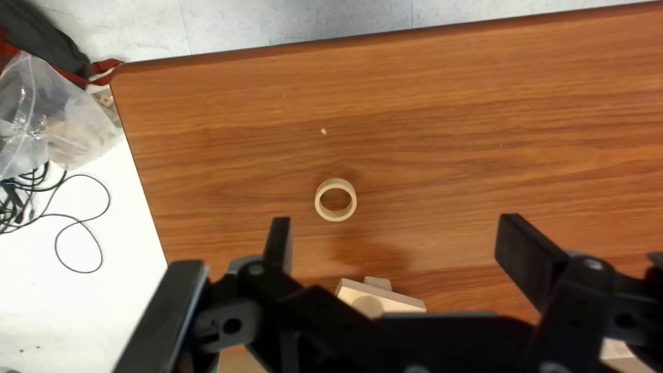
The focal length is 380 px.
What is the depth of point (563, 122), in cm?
34.8
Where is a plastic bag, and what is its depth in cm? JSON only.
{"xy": [56, 124], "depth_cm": 84.4}
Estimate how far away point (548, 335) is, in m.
0.078
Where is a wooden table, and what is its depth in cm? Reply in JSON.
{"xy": [440, 129], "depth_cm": 35.2}
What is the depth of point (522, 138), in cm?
35.4
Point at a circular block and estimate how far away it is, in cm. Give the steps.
Pixel: (336, 216)
Edges: (335, 177), (335, 221)
Size in pixels = 221 - 177 = 44 px
True size ≈ 4.4 cm
Depth = focal length · true size / size in pixels = 380 · 4.4 / 44 = 38.0 cm
